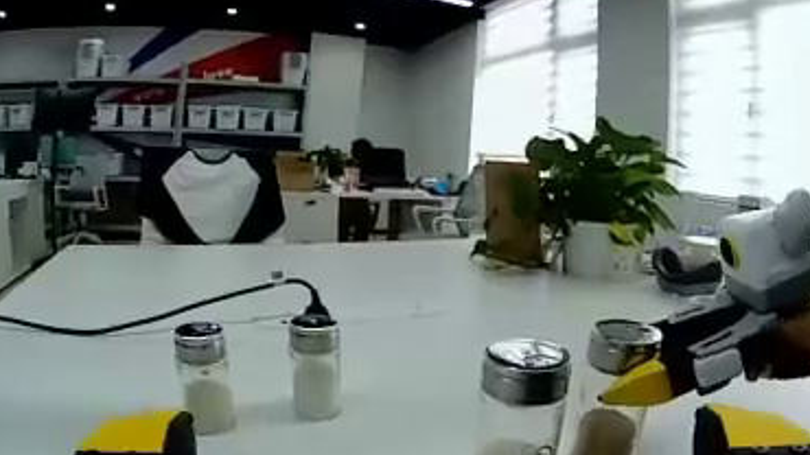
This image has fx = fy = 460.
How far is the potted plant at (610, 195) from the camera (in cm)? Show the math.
True size ≈ 33.6 cm
Endpoints: (595, 128), (627, 272)
Size in pixels = √((627 − 595)² + (272 − 128)²) = 148 px
Distance from the camera = focal length × true size ÷ size in pixels = 460 × 33.6 ÷ 148 = 104.4 cm
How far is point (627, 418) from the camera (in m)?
0.284
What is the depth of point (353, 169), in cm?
327.0
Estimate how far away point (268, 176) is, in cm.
138.5
